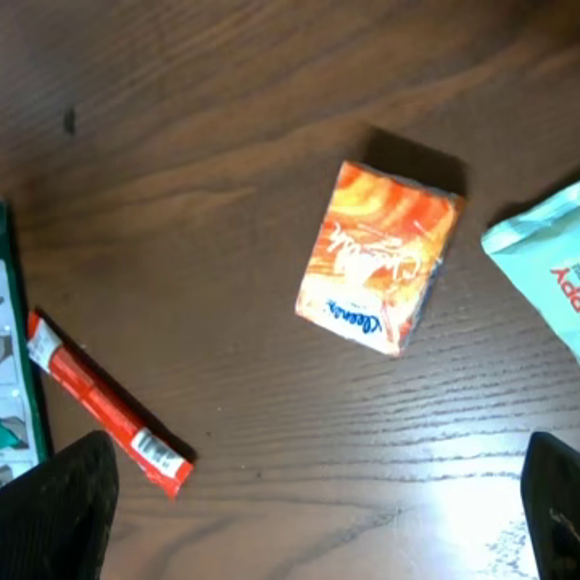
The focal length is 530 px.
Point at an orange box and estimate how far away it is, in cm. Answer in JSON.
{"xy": [389, 223], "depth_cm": 21.6}
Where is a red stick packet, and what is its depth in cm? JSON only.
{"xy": [166, 468], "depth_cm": 32.0}
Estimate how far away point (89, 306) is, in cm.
34.0
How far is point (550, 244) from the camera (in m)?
0.204
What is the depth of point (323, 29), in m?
0.248
